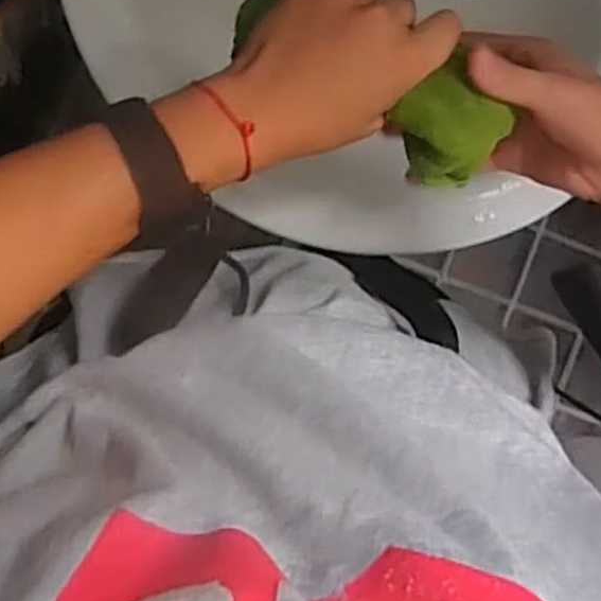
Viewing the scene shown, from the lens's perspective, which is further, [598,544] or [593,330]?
[593,330]

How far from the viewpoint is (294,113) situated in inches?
16.56

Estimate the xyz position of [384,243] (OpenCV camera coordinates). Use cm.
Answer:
(6.9, -4.9, 67.9)

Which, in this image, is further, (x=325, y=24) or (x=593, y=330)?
(x=593, y=330)

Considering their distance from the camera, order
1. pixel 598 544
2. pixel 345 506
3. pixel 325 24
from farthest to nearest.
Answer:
pixel 325 24 → pixel 598 544 → pixel 345 506

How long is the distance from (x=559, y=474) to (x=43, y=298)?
0.789 feet

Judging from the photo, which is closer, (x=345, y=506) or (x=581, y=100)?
(x=345, y=506)

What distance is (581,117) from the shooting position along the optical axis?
0.437m

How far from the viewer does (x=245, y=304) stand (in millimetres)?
447

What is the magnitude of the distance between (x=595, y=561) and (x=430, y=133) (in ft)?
0.746

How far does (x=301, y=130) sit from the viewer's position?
1.405ft

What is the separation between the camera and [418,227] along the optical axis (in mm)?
683

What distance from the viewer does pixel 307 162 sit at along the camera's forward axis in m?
0.651

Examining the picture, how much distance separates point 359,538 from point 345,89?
0.232m

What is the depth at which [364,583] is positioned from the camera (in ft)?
0.880

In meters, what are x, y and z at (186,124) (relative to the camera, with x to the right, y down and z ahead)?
(-0.056, -0.087, 0.396)

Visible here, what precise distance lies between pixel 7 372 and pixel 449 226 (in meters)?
0.360

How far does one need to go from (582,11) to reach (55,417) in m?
0.531

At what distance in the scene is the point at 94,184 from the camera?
0.381 metres

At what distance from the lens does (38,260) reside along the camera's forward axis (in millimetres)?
379

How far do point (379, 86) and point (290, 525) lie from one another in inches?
9.07

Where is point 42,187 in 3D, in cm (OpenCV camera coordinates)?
(-11.9, -5.4, 37.9)

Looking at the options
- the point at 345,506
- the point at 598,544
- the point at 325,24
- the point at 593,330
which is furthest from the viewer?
the point at 593,330
